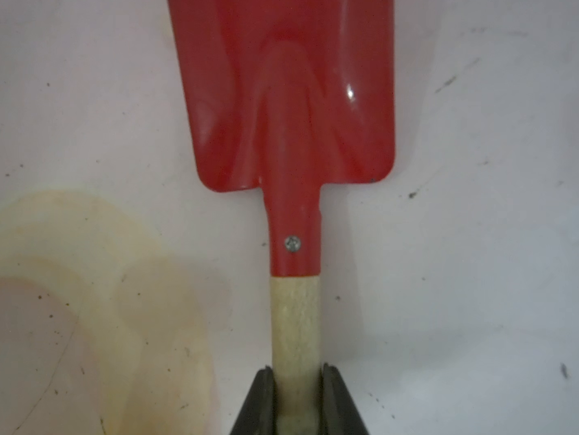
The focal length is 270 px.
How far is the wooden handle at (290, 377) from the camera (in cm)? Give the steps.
Real size ≈ 1.4 cm
Edge pixels: (274, 378), (320, 377)
Size in the image = √((320 - 274)² + (378 - 377)²) = 46 px
Distance = focal length × real size / size in the image = 270 × 1.4 / 46 = 8.2 cm
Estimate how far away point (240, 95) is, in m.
0.093
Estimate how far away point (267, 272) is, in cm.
10.9
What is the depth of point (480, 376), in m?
0.097
